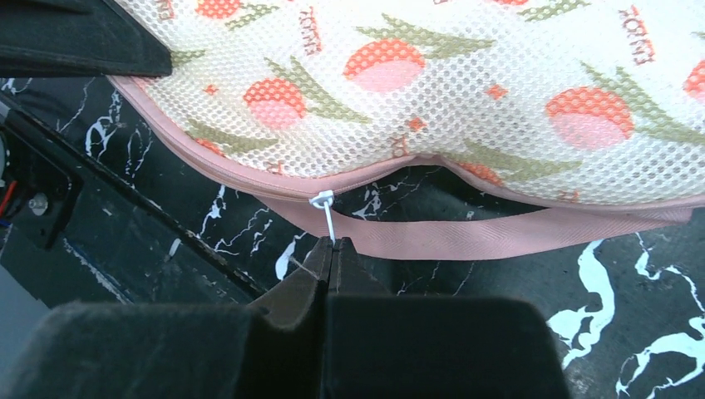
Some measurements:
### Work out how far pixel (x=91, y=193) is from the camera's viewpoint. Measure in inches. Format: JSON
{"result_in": 11.6}

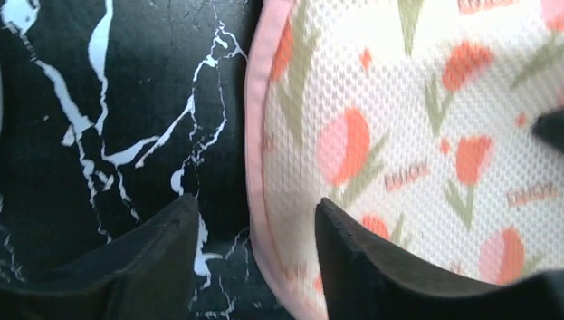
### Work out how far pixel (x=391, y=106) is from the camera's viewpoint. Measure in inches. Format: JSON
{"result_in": 6.3}

